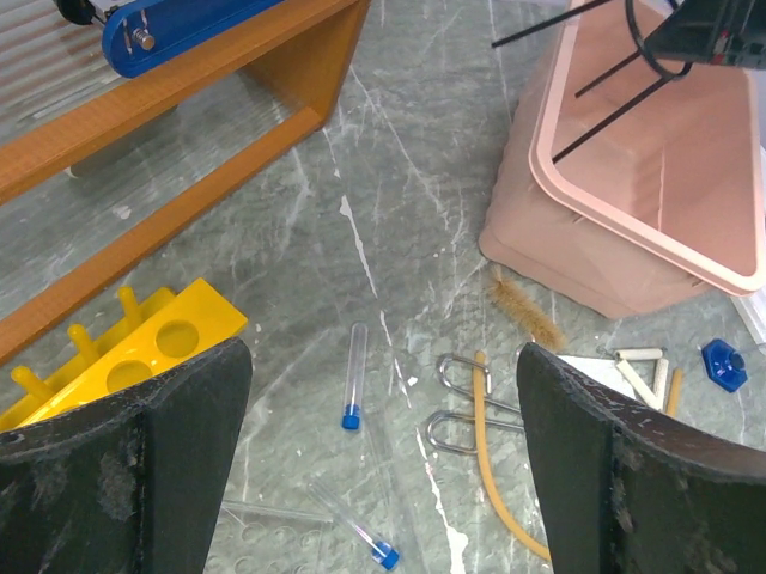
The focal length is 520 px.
Q: Under 66 centimetres from my fingertips to the amber rubber tube located at 504,514?
A: Yes
Q: how far in front of the tool tip is the blue stapler, along the approach
A: ~18.4 centimetres
Q: Identify whether the blue stapler is left or right of the gripper in the image.
A: Left
